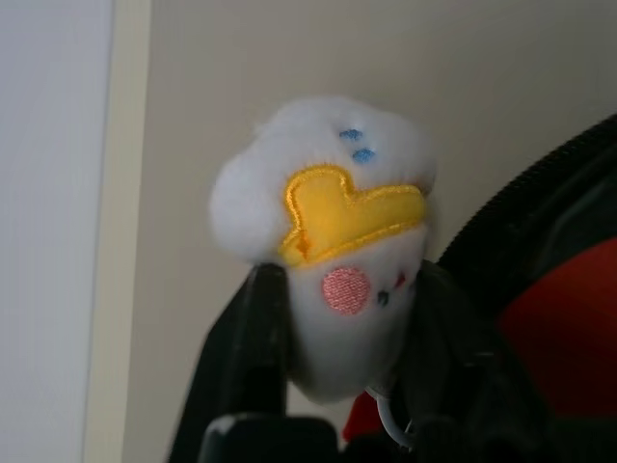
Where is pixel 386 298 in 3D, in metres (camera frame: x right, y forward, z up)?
(0.015, 0.075, -0.013)

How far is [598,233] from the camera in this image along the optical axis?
8.3 cm

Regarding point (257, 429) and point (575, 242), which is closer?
point (257, 429)

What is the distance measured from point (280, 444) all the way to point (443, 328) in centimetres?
3.5

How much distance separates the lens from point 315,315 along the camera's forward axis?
73 millimetres

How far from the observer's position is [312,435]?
6.1cm

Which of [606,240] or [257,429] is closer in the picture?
[257,429]

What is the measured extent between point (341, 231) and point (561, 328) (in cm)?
5.8

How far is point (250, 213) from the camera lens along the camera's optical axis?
77 millimetres

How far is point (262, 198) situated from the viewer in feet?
0.25

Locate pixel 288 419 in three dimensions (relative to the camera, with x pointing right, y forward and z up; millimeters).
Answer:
(-3, 62, -31)

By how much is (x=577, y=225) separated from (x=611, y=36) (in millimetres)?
43

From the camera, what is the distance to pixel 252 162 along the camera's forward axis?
7.9 centimetres

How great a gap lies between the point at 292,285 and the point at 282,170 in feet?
0.08

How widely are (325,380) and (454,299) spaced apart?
3.1cm

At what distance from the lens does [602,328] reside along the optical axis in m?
0.08

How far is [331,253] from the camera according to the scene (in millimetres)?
74

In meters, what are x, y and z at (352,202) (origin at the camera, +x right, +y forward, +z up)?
(0.009, 0.075, 0.006)

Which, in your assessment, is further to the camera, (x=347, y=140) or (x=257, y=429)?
(x=347, y=140)

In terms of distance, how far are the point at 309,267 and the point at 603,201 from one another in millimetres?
67

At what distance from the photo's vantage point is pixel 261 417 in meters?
0.06
